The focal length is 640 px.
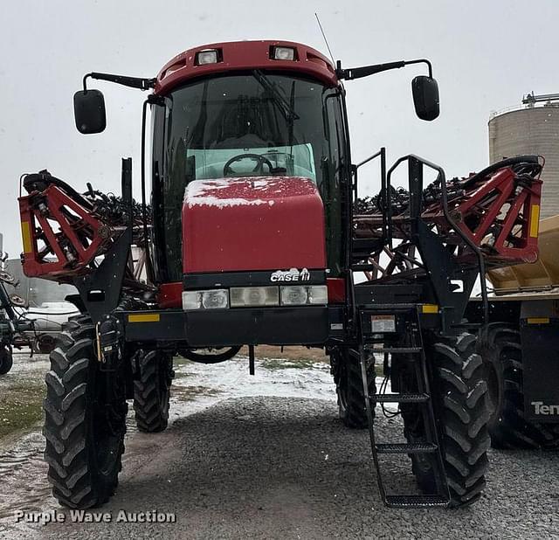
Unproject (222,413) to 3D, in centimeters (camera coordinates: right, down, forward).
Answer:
(-73, 182, 816)

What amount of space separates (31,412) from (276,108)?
221 inches

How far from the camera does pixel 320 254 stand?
4.07 metres

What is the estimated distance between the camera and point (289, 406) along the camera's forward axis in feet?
28.1

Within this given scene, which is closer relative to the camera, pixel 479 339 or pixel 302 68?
pixel 302 68

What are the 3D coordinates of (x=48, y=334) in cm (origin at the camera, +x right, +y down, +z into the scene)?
(-500, 139, 1391)

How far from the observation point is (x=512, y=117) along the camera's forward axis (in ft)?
74.2

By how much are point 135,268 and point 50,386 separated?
128 inches

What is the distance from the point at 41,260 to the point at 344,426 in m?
4.03

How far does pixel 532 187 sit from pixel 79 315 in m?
3.41

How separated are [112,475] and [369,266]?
11.4ft

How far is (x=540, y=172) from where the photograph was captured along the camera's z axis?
4.66 m

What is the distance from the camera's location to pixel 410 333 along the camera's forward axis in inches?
170

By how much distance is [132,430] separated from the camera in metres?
7.25

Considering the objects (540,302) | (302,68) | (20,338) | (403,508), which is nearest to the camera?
(403,508)

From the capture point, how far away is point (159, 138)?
477cm

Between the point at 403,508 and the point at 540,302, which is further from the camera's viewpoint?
the point at 540,302

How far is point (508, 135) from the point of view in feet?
74.3

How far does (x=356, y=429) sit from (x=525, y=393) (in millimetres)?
2018

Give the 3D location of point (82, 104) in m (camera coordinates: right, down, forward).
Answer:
(-1.43, -1.20, 4.66)

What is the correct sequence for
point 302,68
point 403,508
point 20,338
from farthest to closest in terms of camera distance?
point 20,338 > point 302,68 > point 403,508

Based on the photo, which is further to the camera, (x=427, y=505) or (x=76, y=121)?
(x=76, y=121)

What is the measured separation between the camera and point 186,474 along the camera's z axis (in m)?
5.26
